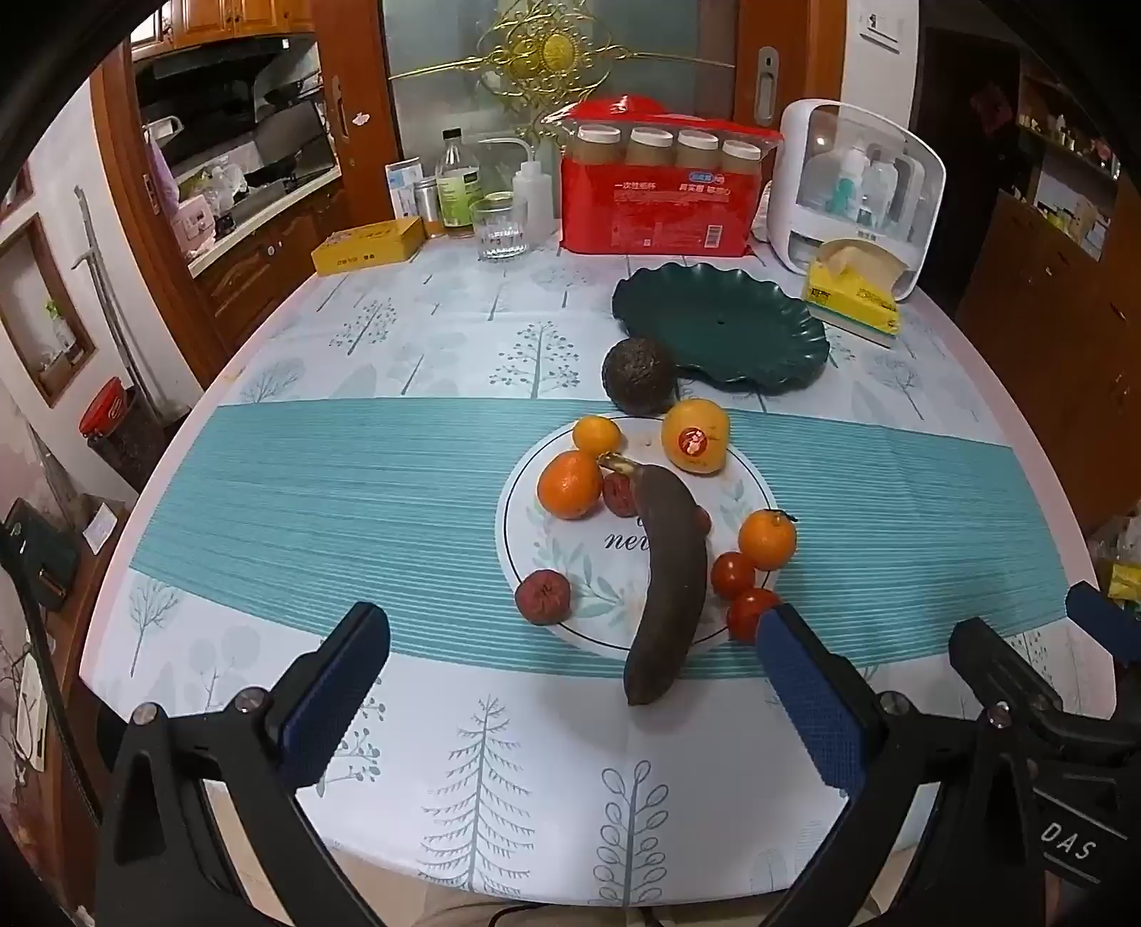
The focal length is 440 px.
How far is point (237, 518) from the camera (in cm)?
30.9
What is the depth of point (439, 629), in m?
0.256
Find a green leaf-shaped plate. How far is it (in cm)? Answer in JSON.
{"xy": [727, 326], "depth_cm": 44.0}
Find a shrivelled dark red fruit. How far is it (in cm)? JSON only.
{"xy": [544, 593], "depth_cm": 24.3}
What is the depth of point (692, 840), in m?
0.172
